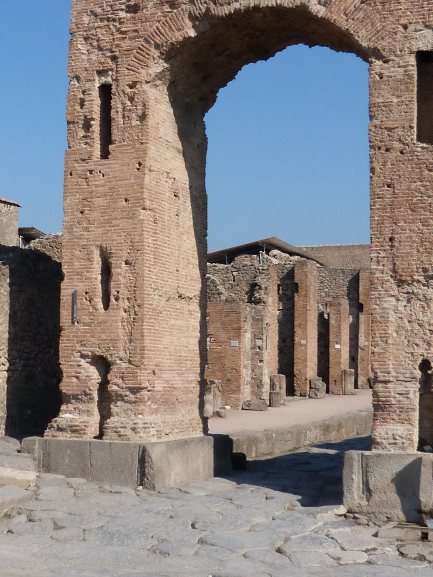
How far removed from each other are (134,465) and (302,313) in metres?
16.3

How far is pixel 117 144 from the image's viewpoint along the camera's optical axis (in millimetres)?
11498

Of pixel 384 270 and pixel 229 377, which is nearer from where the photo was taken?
pixel 384 270

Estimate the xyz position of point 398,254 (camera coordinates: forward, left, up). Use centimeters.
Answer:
(1019, -184, 36)

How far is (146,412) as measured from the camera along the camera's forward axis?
11.3 meters

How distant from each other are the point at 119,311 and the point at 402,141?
3.68m

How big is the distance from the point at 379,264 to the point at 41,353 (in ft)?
18.3

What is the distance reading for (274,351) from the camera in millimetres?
25274

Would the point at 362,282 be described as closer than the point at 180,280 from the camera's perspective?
No

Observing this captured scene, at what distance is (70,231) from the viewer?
38.1ft

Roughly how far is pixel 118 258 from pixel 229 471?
319cm

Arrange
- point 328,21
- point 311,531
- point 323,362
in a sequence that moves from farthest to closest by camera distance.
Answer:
point 323,362 > point 328,21 > point 311,531

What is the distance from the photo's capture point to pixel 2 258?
13093 mm

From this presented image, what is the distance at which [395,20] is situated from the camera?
1039cm

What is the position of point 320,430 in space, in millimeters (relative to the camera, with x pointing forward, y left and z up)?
(17559, -1783, -2425)

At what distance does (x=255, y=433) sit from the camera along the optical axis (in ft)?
50.1

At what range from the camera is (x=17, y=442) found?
12.6 m

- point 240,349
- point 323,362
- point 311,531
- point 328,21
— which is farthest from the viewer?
point 323,362

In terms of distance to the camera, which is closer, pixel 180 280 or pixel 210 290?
pixel 180 280

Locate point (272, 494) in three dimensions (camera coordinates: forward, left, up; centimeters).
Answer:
(1079, -59, -217)

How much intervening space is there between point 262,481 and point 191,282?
255 centimetres

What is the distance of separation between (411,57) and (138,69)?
3.16 metres

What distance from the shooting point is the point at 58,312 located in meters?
14.5
